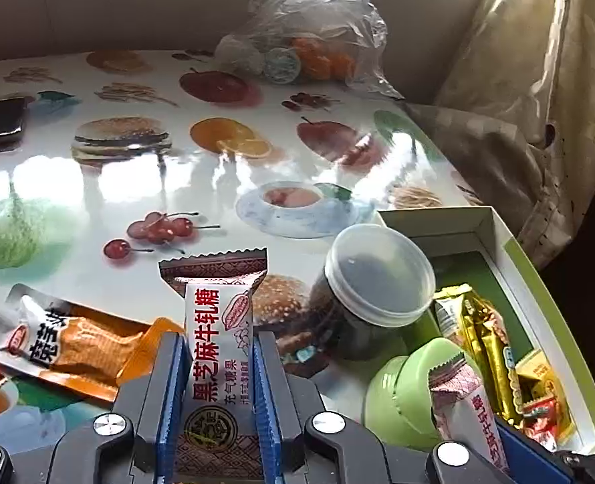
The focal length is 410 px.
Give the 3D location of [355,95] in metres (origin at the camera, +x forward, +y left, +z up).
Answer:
(0.530, -0.084, 0.195)

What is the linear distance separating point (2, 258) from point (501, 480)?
11.56 inches

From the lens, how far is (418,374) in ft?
0.624

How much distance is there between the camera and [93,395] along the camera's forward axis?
0.191 meters

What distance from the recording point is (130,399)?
0.083 m

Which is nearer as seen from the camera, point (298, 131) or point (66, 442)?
point (66, 442)

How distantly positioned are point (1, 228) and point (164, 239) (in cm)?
12.5

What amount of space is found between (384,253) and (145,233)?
0.165 m

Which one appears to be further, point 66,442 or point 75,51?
point 75,51

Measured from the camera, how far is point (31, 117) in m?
0.333

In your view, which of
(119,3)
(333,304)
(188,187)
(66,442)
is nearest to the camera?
(66,442)

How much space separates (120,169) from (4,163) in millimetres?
107

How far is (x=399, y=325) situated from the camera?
225mm

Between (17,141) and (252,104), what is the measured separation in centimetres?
25.5

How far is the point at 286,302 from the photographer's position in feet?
0.909

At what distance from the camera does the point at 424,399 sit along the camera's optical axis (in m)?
0.183

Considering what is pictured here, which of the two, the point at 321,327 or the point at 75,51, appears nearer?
the point at 321,327

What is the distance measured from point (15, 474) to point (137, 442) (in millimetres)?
27

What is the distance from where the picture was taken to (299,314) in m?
0.274

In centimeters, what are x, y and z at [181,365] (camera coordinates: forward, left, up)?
(10.2, 3.0, -3.3)

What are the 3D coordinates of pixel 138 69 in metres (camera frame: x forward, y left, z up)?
(0.441, 0.186, 0.211)

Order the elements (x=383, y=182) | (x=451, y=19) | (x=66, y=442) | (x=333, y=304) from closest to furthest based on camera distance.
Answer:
(x=66, y=442)
(x=333, y=304)
(x=383, y=182)
(x=451, y=19)

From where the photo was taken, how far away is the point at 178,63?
47.4 centimetres
